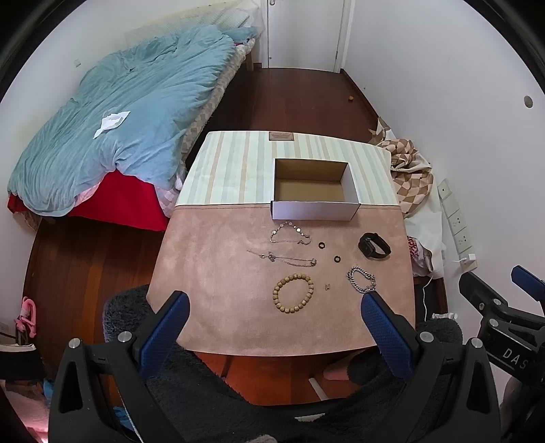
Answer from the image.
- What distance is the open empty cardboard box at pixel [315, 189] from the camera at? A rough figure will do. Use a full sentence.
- Measured from the camera, the open empty cardboard box at pixel [315, 189] is 19 inches away.
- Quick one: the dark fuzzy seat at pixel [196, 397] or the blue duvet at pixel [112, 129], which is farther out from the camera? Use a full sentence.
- Of the blue duvet at pixel [112, 129] and the dark fuzzy seat at pixel [196, 397], the more distant from the viewpoint is the blue duvet.
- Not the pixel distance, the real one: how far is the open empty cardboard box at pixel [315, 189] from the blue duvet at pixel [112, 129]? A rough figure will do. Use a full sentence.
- A straight line from the open empty cardboard box at pixel [315, 189] to the blue duvet at pixel [112, 129] would be 23 inches long.
